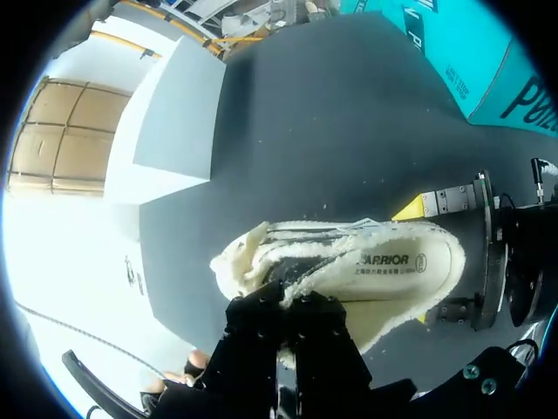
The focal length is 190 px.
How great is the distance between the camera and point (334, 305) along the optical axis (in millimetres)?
79

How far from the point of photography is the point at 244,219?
25.2 centimetres

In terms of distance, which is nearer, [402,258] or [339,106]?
[402,258]

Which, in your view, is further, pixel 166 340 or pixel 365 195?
pixel 166 340

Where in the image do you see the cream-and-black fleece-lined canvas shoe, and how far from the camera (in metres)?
[375,262], 0.141 metres

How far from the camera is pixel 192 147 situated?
0.829 feet

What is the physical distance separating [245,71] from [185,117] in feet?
0.509

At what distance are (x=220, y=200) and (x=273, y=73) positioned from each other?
9.13 inches

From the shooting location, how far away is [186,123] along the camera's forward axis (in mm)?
236

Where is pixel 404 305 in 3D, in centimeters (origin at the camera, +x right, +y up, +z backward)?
(10.1, -7.7, -11.8)

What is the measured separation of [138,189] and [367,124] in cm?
40.3

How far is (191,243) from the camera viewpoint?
12.16 inches

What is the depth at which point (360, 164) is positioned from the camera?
18.5cm

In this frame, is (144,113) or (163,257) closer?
(144,113)

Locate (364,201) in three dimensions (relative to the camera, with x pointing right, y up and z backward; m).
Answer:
(0.085, 0.015, -0.183)

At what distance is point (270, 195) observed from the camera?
0.771 ft

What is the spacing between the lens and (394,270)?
0.444 ft

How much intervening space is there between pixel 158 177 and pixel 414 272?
1.134ft

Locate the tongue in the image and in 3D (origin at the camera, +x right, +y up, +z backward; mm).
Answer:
[248, 262], at (-28, -37, -142)
